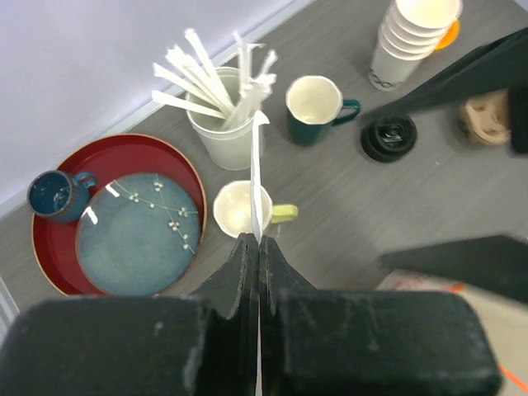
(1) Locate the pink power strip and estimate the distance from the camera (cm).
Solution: There isn't a pink power strip in this view.
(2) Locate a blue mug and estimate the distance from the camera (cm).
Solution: (56,191), 54.6 cm
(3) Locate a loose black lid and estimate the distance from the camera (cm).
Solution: (388,136), 54.9 cm
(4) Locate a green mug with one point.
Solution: (313,107)
